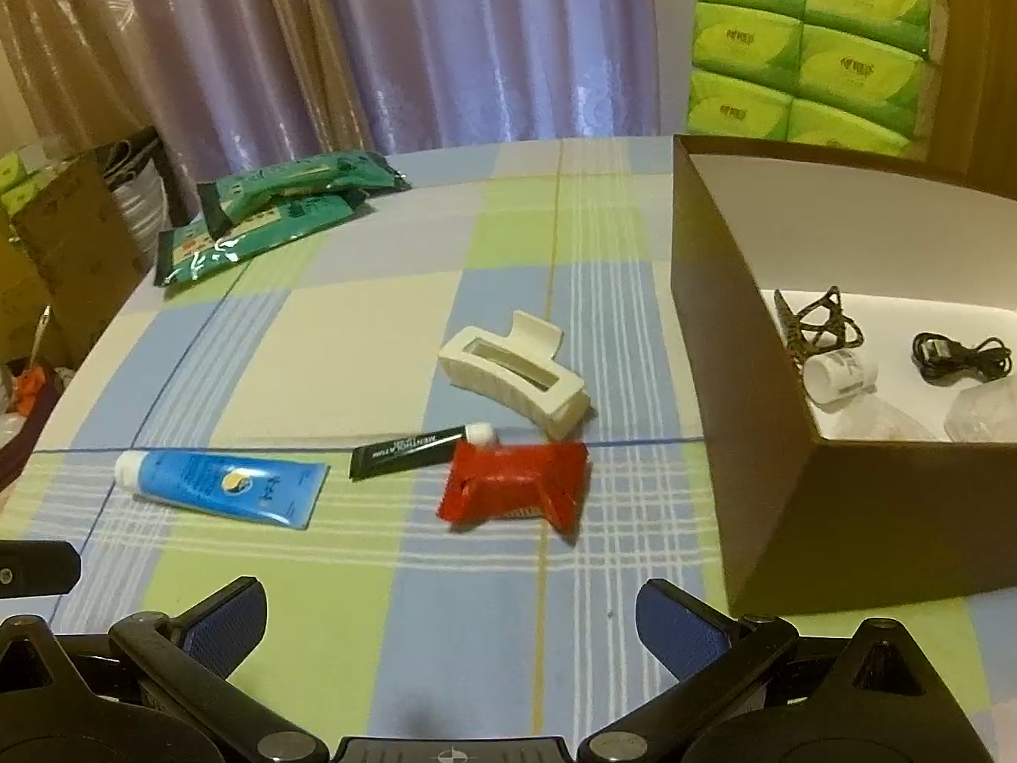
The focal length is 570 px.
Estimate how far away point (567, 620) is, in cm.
23.8
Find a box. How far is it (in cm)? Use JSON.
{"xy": [749, 45], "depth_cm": 40.4}
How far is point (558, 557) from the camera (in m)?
0.260
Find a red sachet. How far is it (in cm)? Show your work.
Location: (492, 482)
Edges: (448, 475), (585, 489)
Apparent size = √((585 − 448)² + (489 − 475)²) = 138 px
True size ≈ 6.8 cm
Distance = focal length × true size ÷ apparent size = 570 × 6.8 ÷ 138 = 28.1 cm
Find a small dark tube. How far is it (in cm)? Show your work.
Location: (430, 447)
Edges: (350, 465), (494, 435)
Apparent size = √((494 − 350)² + (465 − 435)²) = 147 px
True size ≈ 8.3 cm
Distance = focal length × true size ÷ apparent size = 570 × 8.3 ÷ 147 = 32.2 cm
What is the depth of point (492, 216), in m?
0.478
